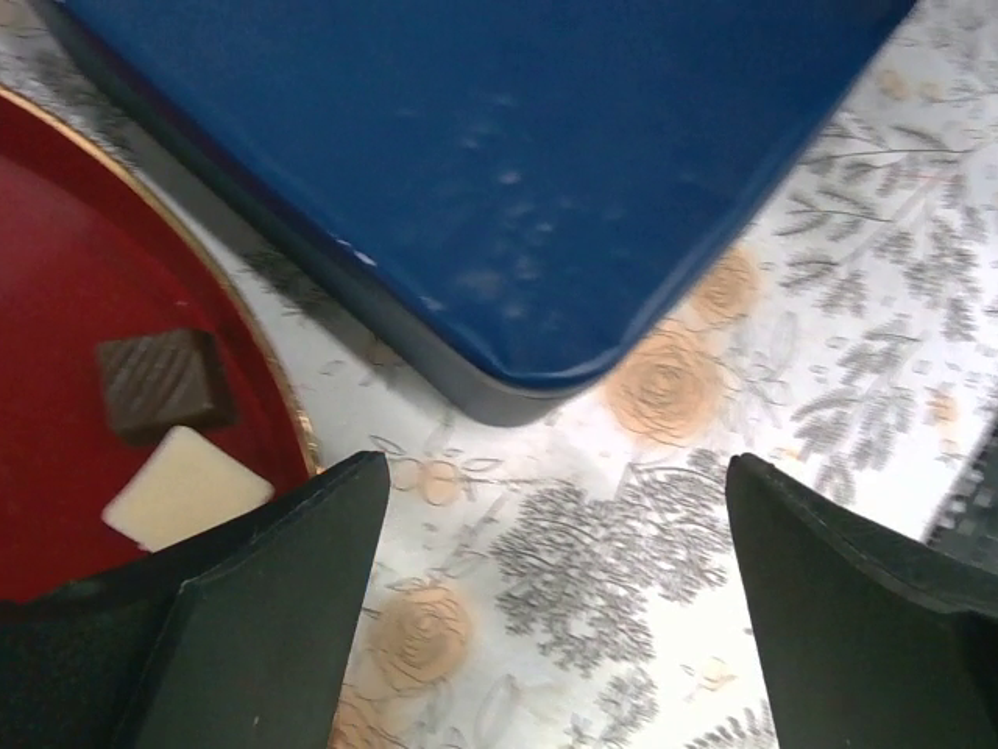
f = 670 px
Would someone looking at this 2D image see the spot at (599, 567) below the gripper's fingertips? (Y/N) Y
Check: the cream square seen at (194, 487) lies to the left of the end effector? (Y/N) Y
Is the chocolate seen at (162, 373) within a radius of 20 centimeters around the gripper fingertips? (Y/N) Y
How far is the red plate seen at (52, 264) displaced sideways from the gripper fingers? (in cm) 13.3 centimeters to the left
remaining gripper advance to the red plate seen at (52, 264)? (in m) 0.053 meters
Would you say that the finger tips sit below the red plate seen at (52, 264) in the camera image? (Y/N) Y
